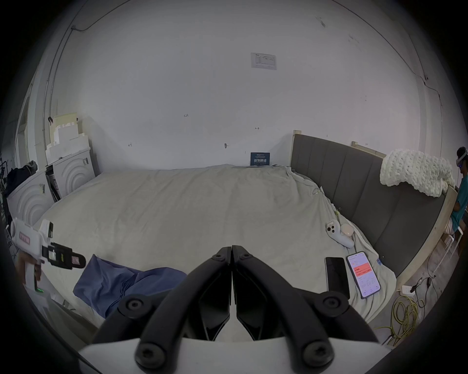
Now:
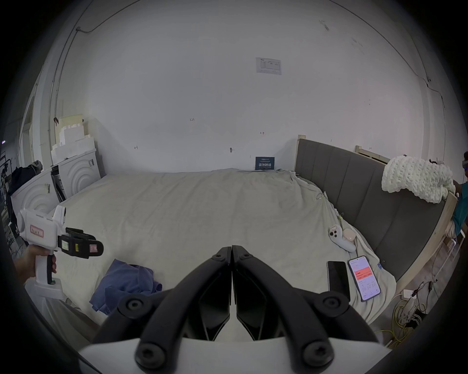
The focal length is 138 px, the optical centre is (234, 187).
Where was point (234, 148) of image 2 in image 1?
[228, 143]
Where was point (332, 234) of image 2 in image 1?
[329, 229]
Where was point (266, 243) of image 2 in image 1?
[262, 239]
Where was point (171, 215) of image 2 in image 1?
[165, 212]
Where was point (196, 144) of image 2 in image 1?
[191, 141]
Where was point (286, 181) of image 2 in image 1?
[281, 176]
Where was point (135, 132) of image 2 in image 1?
[129, 129]
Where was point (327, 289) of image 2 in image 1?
[326, 287]
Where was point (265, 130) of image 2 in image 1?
[260, 125]
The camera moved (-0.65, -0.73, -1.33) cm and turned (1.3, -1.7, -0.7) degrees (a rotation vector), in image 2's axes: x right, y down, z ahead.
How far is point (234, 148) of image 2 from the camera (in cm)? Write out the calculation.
Match in image 1: (228, 143)
Lens distortion: small
Without the rotation = (228, 143) rotated by (-1.3, 1.7, 0.7) degrees = (233, 146)
Shift in y = 146 - 148 = -2 px, too small to triangulate
Estimated depth ≈ 119.7 cm
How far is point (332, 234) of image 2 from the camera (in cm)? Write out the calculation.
Match in image 1: (329, 229)
Lens distortion: too large to triangulate
Estimated depth ≈ 42.0 cm
